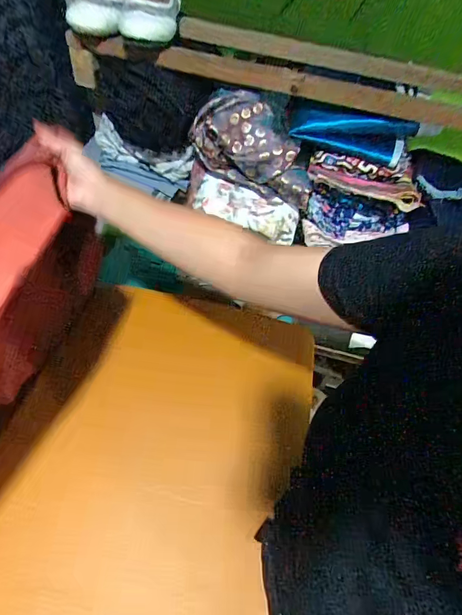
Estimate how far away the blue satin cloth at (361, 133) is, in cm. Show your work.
Endpoints: (288, 106), (415, 134)
Physical span ≈ 21.6 cm
Span in the image = sqrt((415 - 288)^2 + (134 - 106)^2) = 130 px
Focal length ≈ 370 px
Depth = focal length * physical span / span in the image = 370 * 21.6 / 130 = 61.5 cm
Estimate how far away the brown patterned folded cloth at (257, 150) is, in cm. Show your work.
Endpoints: (189, 130), (310, 181)
Physical span ≈ 22.5 cm
Span in the image = sqrt((310 - 189)^2 + (181 - 130)^2) = 131 px
Depth = focal length * physical span / span in the image = 370 * 22.5 / 131 = 63.5 cm
